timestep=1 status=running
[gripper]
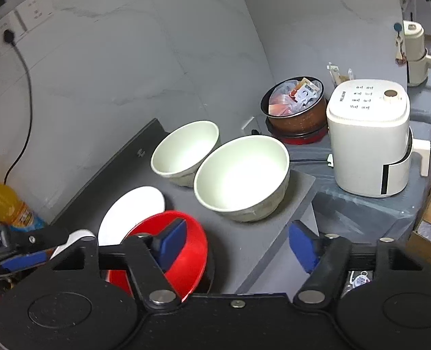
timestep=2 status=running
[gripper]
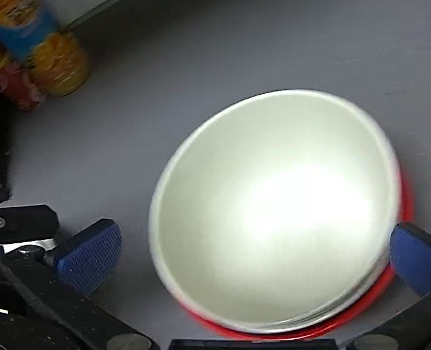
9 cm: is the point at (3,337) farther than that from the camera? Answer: No.
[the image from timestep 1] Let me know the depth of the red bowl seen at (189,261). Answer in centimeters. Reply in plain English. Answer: The red bowl seen at (189,261) has a depth from the camera of 36.1 cm.
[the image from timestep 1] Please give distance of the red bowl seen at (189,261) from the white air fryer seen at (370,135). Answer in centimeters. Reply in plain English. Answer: The distance from the red bowl seen at (189,261) to the white air fryer seen at (370,135) is 41.1 cm.
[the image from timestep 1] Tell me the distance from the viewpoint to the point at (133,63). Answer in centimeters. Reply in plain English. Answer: The range from the camera to the point at (133,63) is 62.8 cm.
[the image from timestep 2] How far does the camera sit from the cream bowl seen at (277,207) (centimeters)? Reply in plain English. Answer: The camera depth at the cream bowl seen at (277,207) is 29.9 cm.
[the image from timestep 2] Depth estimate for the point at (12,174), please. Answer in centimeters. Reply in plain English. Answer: The point at (12,174) lies at roughly 52.0 cm from the camera.
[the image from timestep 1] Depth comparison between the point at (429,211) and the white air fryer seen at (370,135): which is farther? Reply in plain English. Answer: Checking the point at (429,211) against the white air fryer seen at (370,135), the farther from the camera turns out to be the point at (429,211).
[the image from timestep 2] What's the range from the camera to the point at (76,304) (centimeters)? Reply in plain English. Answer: The point at (76,304) lies at roughly 7.3 cm from the camera.
